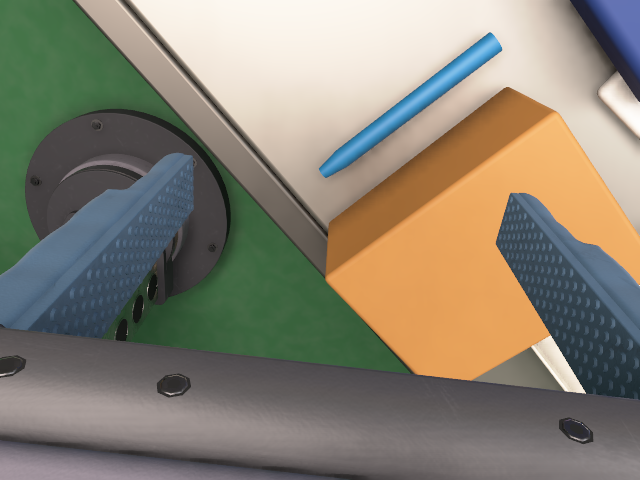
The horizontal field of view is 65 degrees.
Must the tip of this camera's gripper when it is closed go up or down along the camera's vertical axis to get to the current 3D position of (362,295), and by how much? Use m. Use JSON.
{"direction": "down", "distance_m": 0.055}

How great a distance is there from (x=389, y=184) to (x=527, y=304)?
0.135 metres

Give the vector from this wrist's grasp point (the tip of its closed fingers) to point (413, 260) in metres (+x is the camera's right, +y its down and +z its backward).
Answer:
(0.051, 0.030, -0.127)

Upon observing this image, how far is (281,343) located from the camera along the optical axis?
1.384 m

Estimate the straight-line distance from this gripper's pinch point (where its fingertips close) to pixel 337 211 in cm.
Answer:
22.2

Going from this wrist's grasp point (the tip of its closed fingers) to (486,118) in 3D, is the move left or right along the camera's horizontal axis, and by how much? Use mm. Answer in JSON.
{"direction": "right", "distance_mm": 107}

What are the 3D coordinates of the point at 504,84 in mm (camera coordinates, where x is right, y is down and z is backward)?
(140, -118, -378)

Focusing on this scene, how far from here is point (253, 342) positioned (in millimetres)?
1387

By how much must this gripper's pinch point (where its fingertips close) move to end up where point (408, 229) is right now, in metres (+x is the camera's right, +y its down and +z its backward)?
(0.046, 0.010, -0.117)

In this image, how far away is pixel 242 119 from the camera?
39.8 centimetres

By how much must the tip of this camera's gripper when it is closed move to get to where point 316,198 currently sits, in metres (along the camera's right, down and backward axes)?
(-0.015, -0.019, -0.217)

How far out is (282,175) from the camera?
41.7cm

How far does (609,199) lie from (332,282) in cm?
18.3

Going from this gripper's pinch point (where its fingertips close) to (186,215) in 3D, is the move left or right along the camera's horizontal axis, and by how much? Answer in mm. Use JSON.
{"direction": "left", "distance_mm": 65}

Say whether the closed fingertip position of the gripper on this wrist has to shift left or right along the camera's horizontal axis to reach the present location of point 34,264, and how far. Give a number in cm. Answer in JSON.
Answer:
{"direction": "left", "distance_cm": 7.8}

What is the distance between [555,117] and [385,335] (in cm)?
18.2

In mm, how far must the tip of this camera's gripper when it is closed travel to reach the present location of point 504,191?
147

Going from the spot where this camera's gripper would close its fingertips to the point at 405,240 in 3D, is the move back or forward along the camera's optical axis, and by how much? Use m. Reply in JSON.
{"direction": "forward", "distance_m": 0.121}

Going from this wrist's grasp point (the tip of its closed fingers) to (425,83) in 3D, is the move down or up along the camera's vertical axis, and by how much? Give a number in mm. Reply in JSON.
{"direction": "up", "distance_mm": 100}

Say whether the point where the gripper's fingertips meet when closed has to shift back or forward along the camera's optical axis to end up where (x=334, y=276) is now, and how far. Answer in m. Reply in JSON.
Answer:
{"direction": "forward", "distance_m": 0.135}
